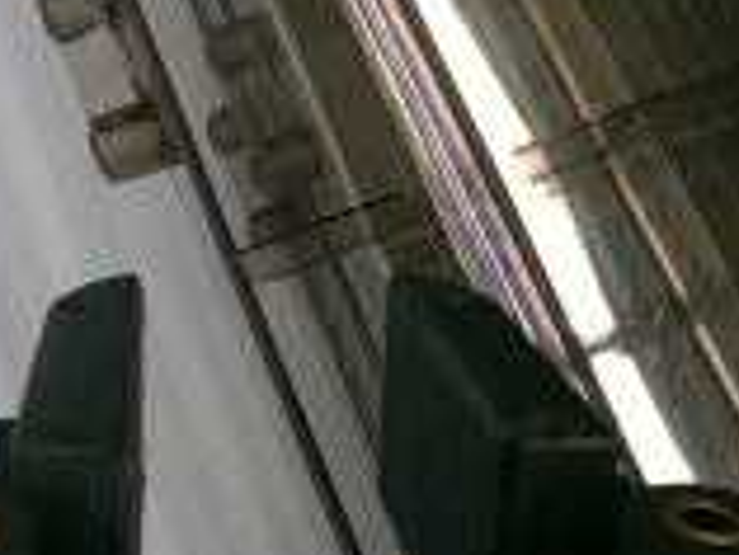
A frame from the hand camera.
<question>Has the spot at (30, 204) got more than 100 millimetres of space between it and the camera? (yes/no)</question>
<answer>yes</answer>
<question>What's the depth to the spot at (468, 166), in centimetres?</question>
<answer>14.3 centimetres</answer>
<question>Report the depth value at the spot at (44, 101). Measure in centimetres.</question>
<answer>24.4 centimetres</answer>
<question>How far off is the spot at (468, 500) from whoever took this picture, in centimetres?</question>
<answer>8.3 centimetres</answer>
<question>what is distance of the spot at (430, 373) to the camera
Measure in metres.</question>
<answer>0.092 metres</answer>
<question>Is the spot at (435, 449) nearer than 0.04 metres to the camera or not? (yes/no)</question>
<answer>no</answer>
